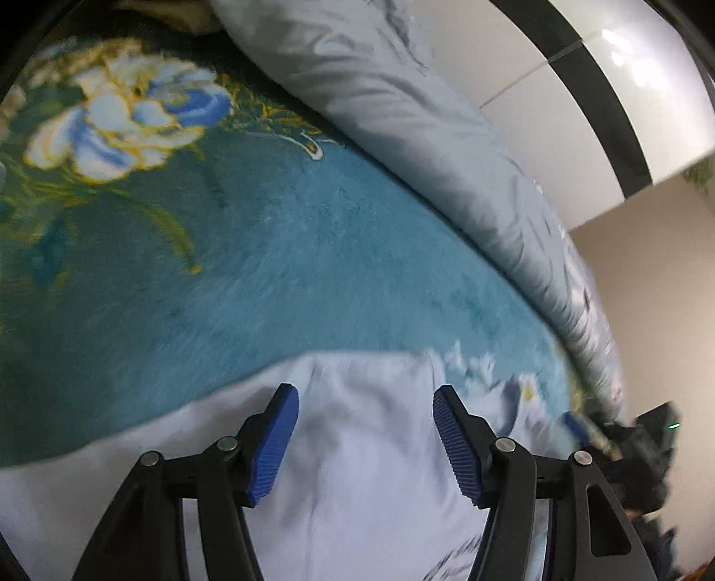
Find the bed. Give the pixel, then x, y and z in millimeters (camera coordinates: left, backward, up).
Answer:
(404, 130), at (-48, -256, 168)

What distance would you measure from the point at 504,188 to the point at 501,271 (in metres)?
0.127

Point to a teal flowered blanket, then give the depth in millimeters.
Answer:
[267, 277], 157 millimeters

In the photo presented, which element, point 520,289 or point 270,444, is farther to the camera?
point 520,289

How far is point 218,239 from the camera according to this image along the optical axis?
0.482 ft

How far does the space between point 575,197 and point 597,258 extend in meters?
1.275

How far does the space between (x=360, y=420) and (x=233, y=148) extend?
20.7cm

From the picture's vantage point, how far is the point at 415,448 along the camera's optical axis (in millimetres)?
152

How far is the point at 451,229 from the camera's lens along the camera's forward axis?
1.052ft

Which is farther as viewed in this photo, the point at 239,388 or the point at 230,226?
the point at 230,226

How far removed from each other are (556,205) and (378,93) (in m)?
1.708

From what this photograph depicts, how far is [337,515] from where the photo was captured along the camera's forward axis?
0.356 feet

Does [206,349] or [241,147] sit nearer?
[206,349]

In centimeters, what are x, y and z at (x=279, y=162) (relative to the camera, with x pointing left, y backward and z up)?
(6.2, -20.0, 10.2)

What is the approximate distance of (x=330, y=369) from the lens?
0.477 ft

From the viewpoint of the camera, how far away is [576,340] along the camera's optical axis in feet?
1.402

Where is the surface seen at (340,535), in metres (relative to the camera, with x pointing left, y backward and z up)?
(0.010, -0.102, -0.124)

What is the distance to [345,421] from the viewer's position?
0.137 meters

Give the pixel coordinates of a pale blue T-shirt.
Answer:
(372, 473)

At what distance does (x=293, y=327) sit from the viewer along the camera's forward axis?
15.4cm
